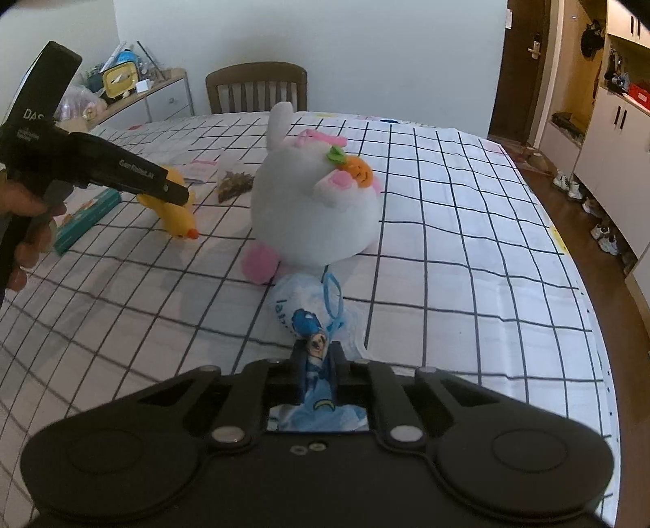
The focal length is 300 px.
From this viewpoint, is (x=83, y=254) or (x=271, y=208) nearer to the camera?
(x=271, y=208)

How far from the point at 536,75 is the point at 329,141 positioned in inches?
118.42

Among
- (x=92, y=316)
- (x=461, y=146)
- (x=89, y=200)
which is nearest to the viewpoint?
(x=92, y=316)

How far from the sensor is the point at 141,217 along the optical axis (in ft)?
0.974

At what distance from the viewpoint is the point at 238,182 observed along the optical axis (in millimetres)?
317

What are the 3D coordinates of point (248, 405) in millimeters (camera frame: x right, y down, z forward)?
(-17, 31, 68)

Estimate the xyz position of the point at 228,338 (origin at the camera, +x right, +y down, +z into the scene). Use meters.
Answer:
(-0.060, 0.041, 0.194)

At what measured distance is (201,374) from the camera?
0.083 m

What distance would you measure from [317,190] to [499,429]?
140 mm

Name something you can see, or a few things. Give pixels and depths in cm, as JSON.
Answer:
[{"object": "teal box", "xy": [87, 219], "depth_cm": 28.5}, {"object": "blue-and-white soft pouch", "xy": [309, 309], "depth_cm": 15.5}]

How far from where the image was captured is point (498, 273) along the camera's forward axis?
225mm

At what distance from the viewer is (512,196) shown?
31.0 centimetres

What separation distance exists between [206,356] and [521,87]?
3079 millimetres

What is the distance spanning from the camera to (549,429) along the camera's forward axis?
4.7 cm

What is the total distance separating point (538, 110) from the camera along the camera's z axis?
1.917m

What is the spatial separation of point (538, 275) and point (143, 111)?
1.174 m

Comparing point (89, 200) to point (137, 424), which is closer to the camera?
point (137, 424)

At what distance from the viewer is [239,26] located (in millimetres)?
849
